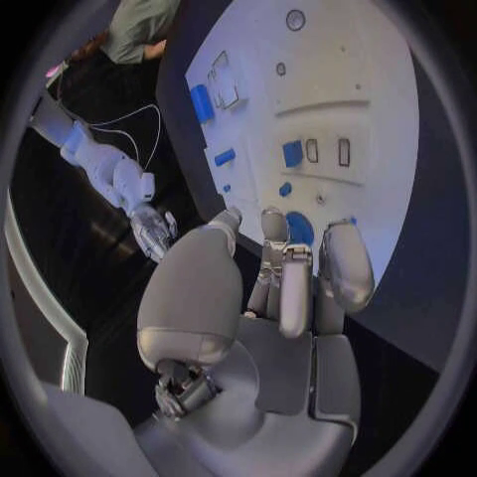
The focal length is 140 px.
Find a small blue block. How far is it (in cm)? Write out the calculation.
Position in the image: (293, 153)
Edges: (291, 143), (294, 167)
Size in pixels = √((294 - 291)² + (167 - 143)²) = 24 px
True size ≈ 2.3 cm
Distance = focal length · true size / size in pixels = 140 · 2.3 / 24 = 13.4 cm
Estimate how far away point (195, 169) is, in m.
0.43
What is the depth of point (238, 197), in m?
0.30
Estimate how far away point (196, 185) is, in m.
0.49
